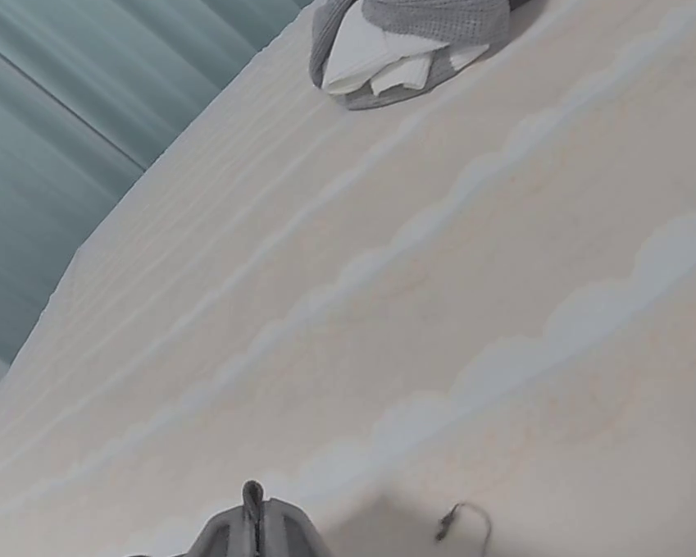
**Distance from camera to pixel (229, 136): does it exceed 27 cm? (yes/no)**
yes

**Could you estimate how far pixel (436, 205) is from the camera in cm?**
17.5 cm

**At what distance from the camera does pixel (239, 36) appear in cm?**
121.7 cm

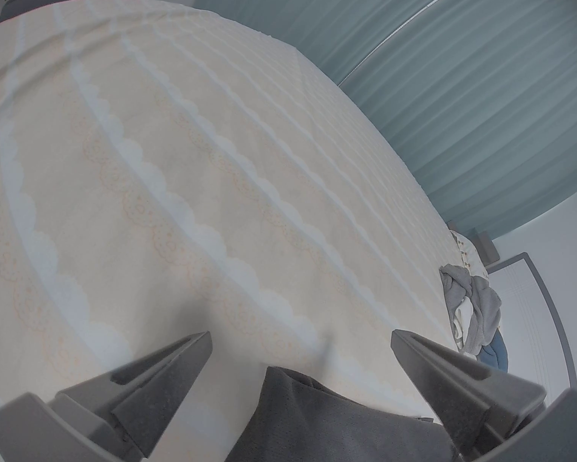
**Distance from camera to pixel (364, 128): does it exceed 45 cm? (yes/no)**
yes

**Could you estimate how far pixel (155, 150) is from the camera in cm?**
11.9 cm

**At what distance from the camera does pixel (211, 285) appear in cm?**
10.5 cm

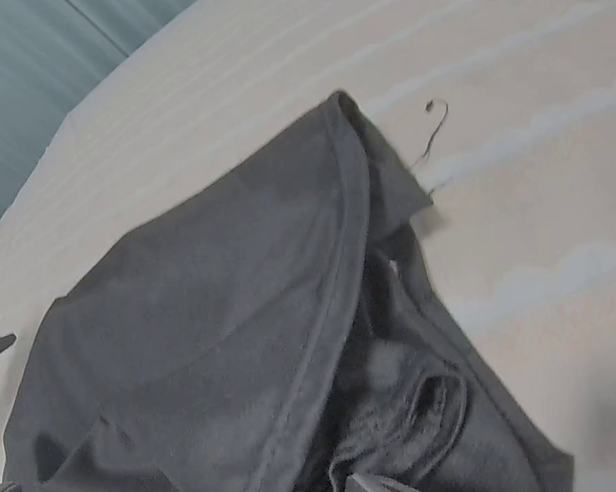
**Distance from camera to pixel (490, 338): does it exceed 6.8 cm? (yes/no)**
yes

**Could you estimate how far pixel (62, 41) is from the camera in cm?**
123.3 cm

**At what distance from the camera does pixel (212, 127) appear in cm?**
34.7 cm

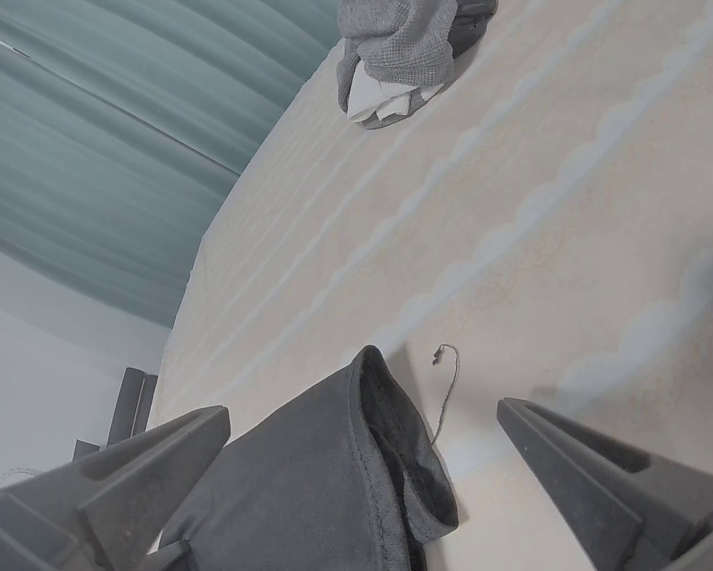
**Distance from camera to pixel (363, 115): does it exceed 16 cm? (yes/no)**
yes

**Could you estimate how far pixel (101, 262) is from the camera in cm?**
170.2 cm

**At what distance from the camera does pixel (99, 214) appear in cm?**
145.1 cm

